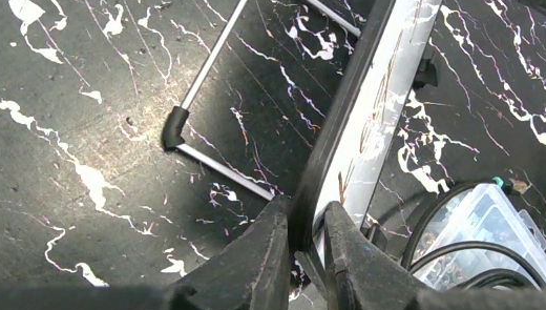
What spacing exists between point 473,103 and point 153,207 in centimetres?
29.2

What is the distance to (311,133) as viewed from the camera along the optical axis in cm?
33.6

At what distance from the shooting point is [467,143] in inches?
15.44

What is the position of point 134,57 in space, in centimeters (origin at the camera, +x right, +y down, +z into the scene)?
(-8.7, -6.2, 29.5)

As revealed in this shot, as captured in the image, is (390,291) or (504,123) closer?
(390,291)

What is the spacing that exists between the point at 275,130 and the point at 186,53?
0.08 meters

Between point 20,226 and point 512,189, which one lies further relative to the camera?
point 512,189

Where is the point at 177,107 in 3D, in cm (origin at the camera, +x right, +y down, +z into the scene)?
(-6.0, -3.0, 29.8)

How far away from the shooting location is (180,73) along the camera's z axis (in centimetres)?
30.4

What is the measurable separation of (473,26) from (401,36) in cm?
30.4

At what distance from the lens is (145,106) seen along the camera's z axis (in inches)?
11.56

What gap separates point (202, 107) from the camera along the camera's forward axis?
30.7 centimetres

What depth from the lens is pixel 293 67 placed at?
33.7 centimetres

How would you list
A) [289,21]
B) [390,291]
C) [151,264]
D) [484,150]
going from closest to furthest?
1. [390,291]
2. [151,264]
3. [289,21]
4. [484,150]

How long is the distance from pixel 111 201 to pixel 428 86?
26.8 cm

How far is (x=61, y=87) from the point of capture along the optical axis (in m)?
0.28

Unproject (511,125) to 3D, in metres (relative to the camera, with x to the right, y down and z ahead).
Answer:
(0.230, -0.028, 0.417)

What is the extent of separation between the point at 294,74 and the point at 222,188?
101 mm

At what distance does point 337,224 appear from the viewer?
0.370 ft

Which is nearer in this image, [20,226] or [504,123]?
[20,226]

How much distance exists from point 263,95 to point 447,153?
174mm

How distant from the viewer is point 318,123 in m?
0.34

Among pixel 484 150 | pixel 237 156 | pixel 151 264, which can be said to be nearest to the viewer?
pixel 151 264
